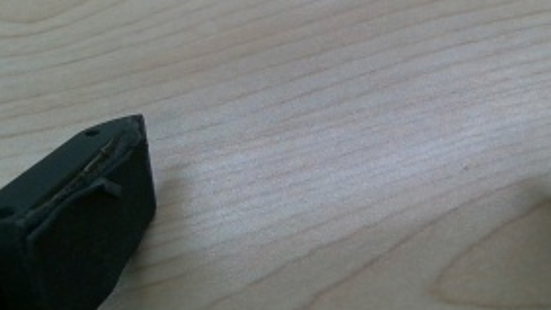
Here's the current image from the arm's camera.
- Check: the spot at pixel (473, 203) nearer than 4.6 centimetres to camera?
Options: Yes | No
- No
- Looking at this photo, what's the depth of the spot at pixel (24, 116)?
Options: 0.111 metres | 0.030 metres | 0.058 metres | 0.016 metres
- 0.111 metres
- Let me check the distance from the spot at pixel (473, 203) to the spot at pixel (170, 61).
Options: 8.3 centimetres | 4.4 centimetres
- 8.3 centimetres
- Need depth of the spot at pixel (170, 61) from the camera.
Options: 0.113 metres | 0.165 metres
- 0.113 metres
